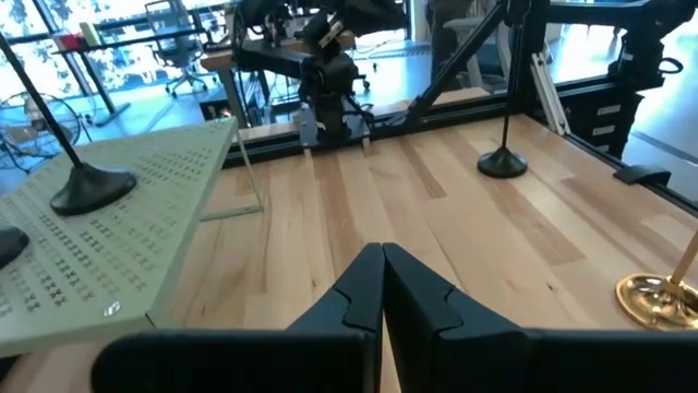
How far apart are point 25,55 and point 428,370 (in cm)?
511.6

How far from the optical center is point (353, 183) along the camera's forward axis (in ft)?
1.849

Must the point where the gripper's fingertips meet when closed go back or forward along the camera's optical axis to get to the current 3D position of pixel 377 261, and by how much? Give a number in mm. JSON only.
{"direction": "back", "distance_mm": 19}

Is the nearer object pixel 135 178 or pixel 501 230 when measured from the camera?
pixel 135 178

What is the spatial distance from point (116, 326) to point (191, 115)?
381.5cm

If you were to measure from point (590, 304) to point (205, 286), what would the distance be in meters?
0.403

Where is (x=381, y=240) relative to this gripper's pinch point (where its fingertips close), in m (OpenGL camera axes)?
(0.026, -0.031, -0.328)

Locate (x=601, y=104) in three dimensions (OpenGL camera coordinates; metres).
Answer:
(0.496, 0.190, -0.694)

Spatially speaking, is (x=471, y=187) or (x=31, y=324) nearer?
(x=31, y=324)

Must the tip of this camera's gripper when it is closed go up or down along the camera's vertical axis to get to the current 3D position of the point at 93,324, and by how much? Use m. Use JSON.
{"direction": "down", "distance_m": 0.051}

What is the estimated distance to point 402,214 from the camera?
477mm

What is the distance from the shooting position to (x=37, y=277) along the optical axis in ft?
0.781

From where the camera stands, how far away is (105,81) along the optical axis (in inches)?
157.73

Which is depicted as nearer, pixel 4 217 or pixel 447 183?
pixel 4 217

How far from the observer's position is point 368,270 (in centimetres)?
8.4

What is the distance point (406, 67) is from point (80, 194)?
3639 mm

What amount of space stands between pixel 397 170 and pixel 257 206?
229 mm

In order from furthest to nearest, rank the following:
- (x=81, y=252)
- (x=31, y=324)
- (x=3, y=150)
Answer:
(x=3, y=150)
(x=81, y=252)
(x=31, y=324)

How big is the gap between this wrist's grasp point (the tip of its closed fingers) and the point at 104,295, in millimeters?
196

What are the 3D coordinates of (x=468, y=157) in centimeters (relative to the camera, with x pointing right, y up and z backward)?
(19.2, 6.9, -58.1)

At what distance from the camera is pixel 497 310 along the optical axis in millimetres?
331

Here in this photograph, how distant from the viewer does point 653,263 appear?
34.9 centimetres

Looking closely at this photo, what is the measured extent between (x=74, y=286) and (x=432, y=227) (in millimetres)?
358

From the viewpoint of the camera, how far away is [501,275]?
1.199 feet

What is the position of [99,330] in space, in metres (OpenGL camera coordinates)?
(-0.141, -0.073, -0.196)

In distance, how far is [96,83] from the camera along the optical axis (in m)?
3.889

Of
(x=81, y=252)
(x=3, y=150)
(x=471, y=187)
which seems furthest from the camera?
(x=3, y=150)
